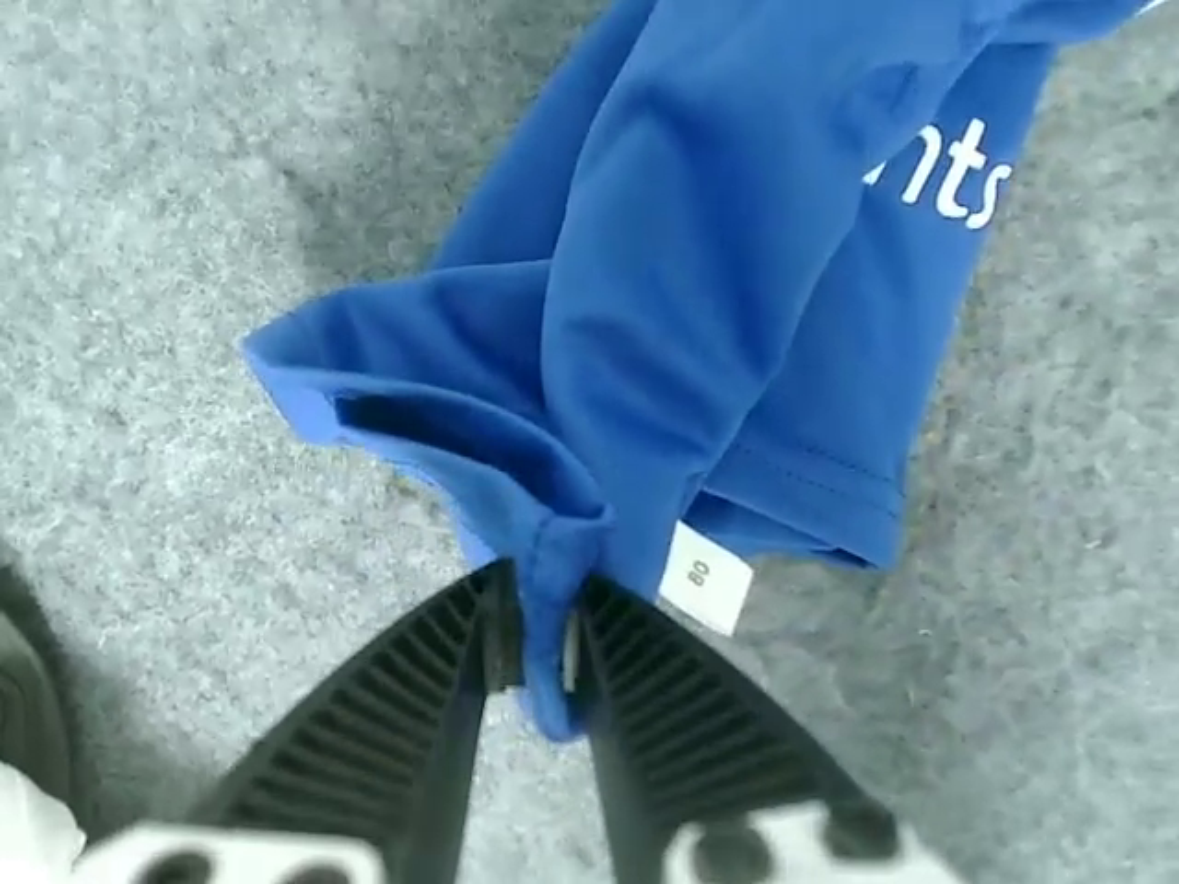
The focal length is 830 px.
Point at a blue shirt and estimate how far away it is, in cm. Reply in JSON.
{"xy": [737, 277], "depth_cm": 14.3}
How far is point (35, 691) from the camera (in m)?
0.219
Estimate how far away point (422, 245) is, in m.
0.189
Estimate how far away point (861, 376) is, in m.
0.174
